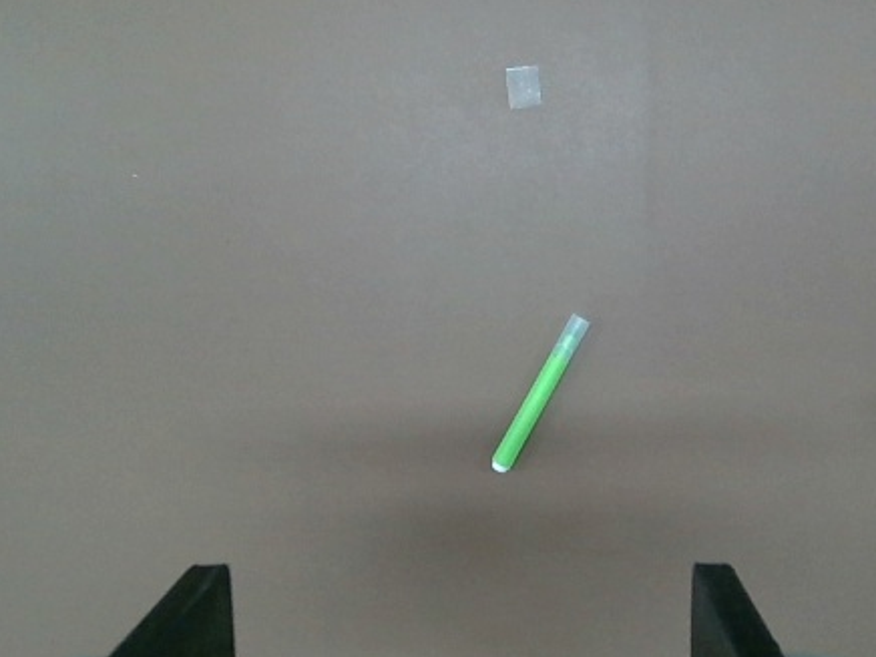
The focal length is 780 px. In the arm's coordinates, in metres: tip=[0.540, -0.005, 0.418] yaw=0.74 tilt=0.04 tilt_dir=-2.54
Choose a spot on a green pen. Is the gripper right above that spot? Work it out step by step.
Green pen: at (553, 370)
Spot straight below the gripper: (523, 324)
Offset right in the picture ≈ 0.021 m
Offset up in the picture ≈ -0.033 m
Picture right, in the arm's axes = (cos(yaw), sin(yaw)) = (cos(0.74), sin(0.74)) = (0.738, 0.674)
Picture up, in the arm's axes = (-sin(yaw), cos(yaw)) = (-0.674, 0.738)
Move = offset right · picture right + offset up · picture up = 0.021 · (0.738, 0.674) + (-0.033) · (-0.674, 0.738) = (0.038, -0.010) m
Target = tip + move = (0.540, -0.005) + (0.038, -0.010) = (0.578, -0.015) m
Length of the move = √(0.038² + (-0.010)²) = 0.039 m
Lined up (within 0.02 m)? 0.039 ≥ 0.02, so no
